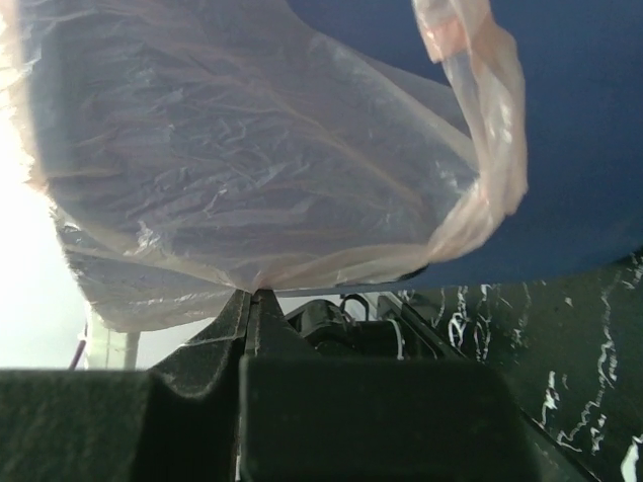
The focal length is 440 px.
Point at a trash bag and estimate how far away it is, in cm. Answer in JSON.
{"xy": [254, 162], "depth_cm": 12.6}
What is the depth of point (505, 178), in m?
0.123
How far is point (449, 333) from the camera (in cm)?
45.0
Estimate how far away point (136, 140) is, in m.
0.123
